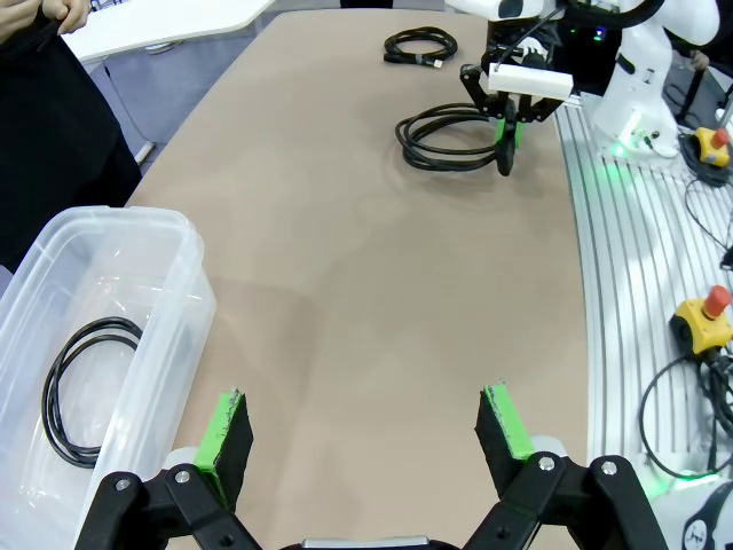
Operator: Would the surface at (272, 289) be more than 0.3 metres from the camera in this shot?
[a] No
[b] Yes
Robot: b
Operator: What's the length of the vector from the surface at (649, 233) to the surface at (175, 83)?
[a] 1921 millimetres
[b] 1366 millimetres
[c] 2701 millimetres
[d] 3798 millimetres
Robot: c
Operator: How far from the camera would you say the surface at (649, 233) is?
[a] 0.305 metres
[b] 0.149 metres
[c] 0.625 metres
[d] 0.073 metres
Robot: c
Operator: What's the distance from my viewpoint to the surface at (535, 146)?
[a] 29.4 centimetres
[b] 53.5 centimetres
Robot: b
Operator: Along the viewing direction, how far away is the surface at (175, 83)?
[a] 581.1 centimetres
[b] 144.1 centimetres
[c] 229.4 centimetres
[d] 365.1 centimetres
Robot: c
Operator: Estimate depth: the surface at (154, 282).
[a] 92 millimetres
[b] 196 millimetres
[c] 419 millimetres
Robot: c
